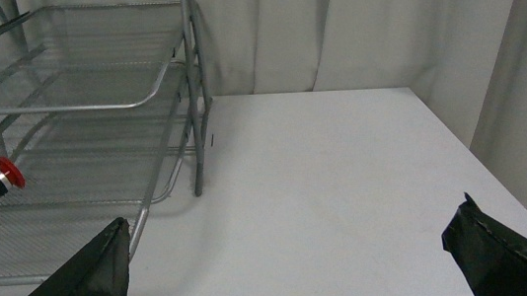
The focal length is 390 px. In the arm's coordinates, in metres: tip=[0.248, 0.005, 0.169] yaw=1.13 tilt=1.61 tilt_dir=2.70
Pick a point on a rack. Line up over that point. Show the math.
Rack: pixel (188, 37)
Spot straight below the gripper: below the picture
Offset right in the picture ≈ -0.075 m
Offset up in the picture ≈ 0.390 m
Picture right, in the arm's axes = (cos(yaw), sin(yaw)) = (cos(1.13), sin(1.13)) = (0.427, 0.904)
Picture up, in the arm's axes = (-sin(yaw), cos(yaw)) = (-0.904, 0.427)
Move = offset right × picture right + offset up × picture up = -0.075 × (0.427, 0.904) + 0.390 × (-0.904, 0.427) = (-0.385, 0.099) m
Goal = tip + move = (0.248, 0.005) + (-0.385, 0.099) = (-0.137, 0.104) m
Distance to move = √((-0.385)² + 0.099²) = 0.398 m
Lined up before moving (within 0.02 m)? 0.398 ≥ 0.02, so no
